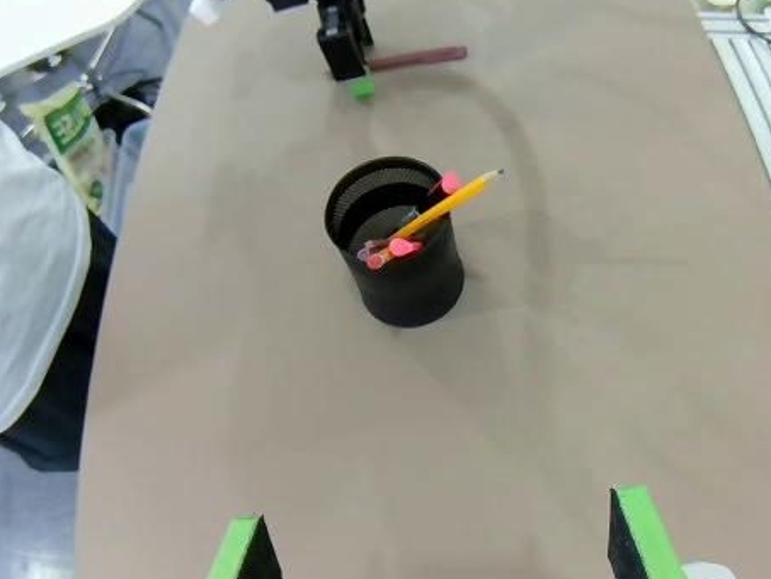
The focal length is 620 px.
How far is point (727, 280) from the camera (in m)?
0.443
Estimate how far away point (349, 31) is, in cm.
46.2
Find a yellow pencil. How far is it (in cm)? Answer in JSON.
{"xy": [460, 194], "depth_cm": 35.5}
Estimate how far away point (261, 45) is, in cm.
61.7
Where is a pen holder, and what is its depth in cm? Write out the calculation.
Location: (412, 290)
Edges: (373, 160), (413, 325)
Span in the image = √((413 - 373)² + (325 - 160)²) = 170 px
True span ≈ 12.4 cm
Depth = focal length × true span / span in the image = 620 × 12.4 / 170 = 45.2 cm
